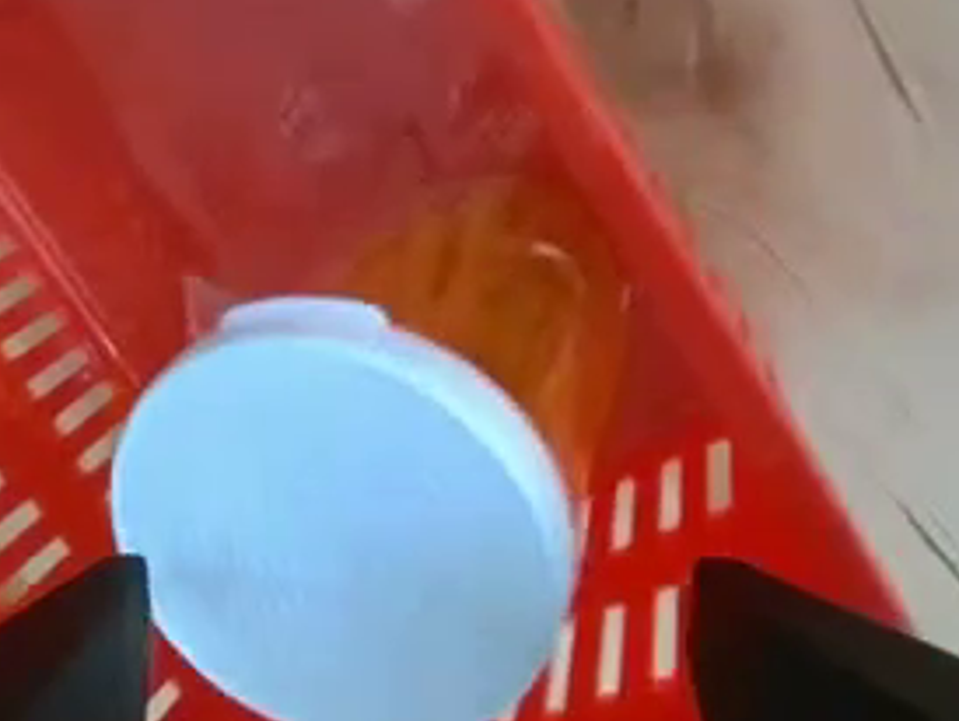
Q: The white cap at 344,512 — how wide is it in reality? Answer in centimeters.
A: Approximately 4.4 cm.
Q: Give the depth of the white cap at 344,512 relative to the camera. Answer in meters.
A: That's 0.105 m.
